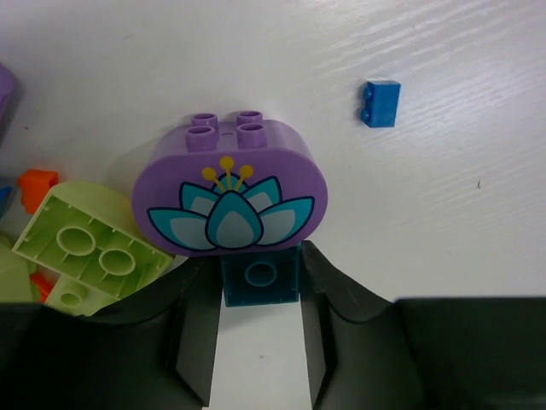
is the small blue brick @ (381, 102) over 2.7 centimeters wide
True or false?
false
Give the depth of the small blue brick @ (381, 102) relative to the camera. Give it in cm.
12.0 centimeters
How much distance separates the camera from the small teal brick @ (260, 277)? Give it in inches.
5.1 inches
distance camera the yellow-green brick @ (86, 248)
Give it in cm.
12.1 centimeters
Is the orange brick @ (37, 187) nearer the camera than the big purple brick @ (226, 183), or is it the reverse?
the big purple brick
